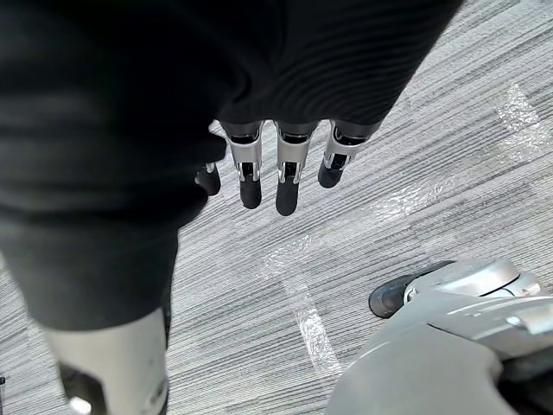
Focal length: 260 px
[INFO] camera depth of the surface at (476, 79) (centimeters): 49.0
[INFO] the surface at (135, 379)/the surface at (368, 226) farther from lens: surface at (368, 226)
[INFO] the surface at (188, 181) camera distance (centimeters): 5.5
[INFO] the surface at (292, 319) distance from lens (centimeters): 57.6
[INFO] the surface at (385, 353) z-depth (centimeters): 14.2
